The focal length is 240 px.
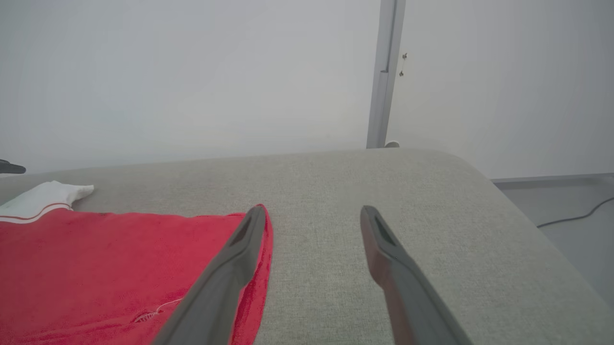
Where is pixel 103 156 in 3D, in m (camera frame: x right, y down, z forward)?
(-0.515, -0.037, 0.587)

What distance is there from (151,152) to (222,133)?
0.622 ft

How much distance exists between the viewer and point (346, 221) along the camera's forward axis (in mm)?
289

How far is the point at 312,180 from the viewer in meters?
0.361

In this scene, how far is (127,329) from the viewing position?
188 mm

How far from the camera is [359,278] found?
9.08 inches

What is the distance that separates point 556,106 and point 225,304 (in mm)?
974

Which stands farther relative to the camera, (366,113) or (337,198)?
(366,113)

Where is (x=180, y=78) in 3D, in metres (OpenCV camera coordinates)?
(-0.272, -0.199, 0.503)

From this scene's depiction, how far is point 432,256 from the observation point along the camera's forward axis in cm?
24.8

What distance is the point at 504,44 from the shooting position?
549mm

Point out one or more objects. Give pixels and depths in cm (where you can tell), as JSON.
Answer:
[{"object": "grey upright post", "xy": [386, 72], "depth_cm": 55.7}, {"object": "dark cable", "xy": [570, 217]}, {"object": "red hem", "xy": [95, 259], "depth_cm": 24.5}]

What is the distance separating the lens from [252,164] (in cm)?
40.7

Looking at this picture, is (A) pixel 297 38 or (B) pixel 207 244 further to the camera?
(A) pixel 297 38

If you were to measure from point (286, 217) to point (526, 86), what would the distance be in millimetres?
746

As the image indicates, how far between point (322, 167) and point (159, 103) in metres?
0.412

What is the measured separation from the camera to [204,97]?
0.533 metres

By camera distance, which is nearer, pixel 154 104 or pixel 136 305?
pixel 136 305
